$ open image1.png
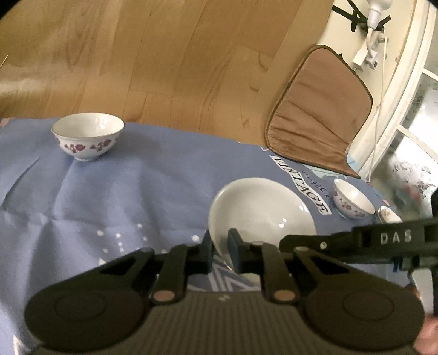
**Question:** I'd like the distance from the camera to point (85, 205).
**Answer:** Approximately 14.9 centimetres.

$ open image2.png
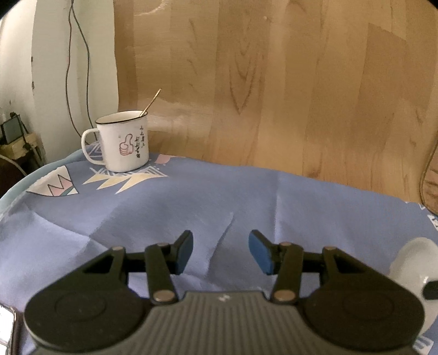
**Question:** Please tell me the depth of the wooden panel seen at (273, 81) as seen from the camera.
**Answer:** Approximately 31.8 centimetres.

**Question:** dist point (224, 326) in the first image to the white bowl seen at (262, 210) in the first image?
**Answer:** Approximately 12.5 centimetres.

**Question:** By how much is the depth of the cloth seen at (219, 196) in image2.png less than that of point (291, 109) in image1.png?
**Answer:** 19.6 centimetres.

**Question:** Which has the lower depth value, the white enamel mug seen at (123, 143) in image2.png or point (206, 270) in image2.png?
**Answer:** Point (206, 270) in image2.png.

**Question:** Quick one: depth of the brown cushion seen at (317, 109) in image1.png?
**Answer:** Approximately 46.8 centimetres.

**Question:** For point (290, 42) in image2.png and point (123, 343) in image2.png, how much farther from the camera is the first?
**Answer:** Approximately 23.3 centimetres.

